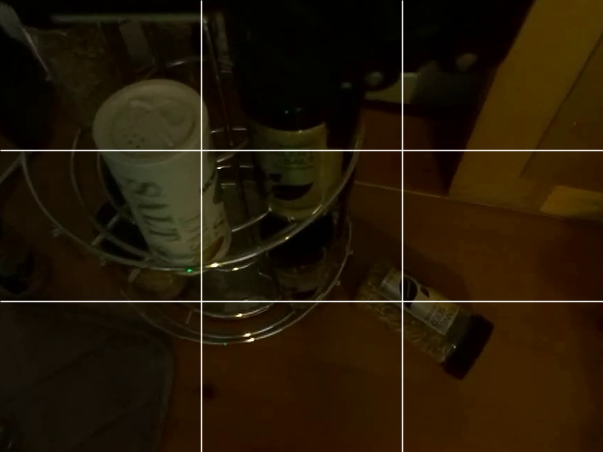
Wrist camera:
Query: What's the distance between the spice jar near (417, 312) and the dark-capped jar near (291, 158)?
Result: 7.2 in.
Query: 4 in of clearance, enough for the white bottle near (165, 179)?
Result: Yes.
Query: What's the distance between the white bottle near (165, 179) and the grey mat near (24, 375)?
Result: 10.5 in.
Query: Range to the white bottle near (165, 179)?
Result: 7.1 in.
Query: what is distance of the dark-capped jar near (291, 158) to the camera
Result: 8.3 in.
